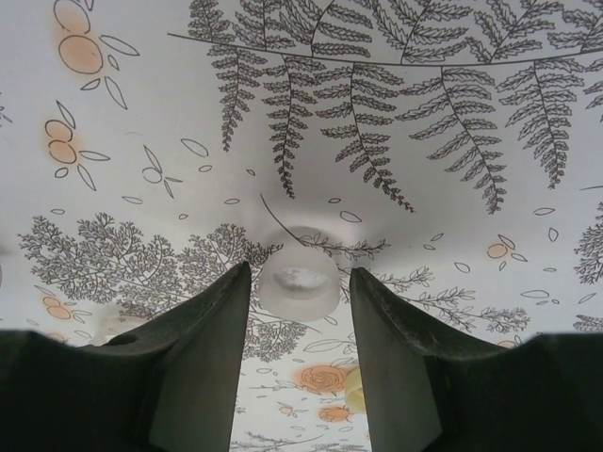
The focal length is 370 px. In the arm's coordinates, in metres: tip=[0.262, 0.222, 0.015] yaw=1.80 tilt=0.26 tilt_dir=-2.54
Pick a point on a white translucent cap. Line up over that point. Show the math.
White translucent cap: at (299, 281)
Going straight down, the gripper lands at: (299, 268)
Offset right in the picture ≈ 0.000 m
Offset up in the picture ≈ -0.008 m
Picture right, in the arm's axes = (cos(yaw), sin(yaw)) = (cos(1.80), sin(1.80)) = (-0.227, 0.974)
Picture up, in the arm's axes = (-sin(yaw), cos(yaw)) = (-0.974, -0.227)
Move = offset right * picture right + offset up * picture up = 0.000 * (-0.227, 0.974) + (-0.008) * (-0.974, -0.227) = (0.008, 0.002) m
Target = tip + move = (0.262, 0.222) + (0.008, 0.002) = (0.270, 0.224) m
Distance to move = sqrt(0.008^2 + 0.002^2) = 0.008 m
Already lined up (within 0.02 m)? 0.008 < 0.02, so yes
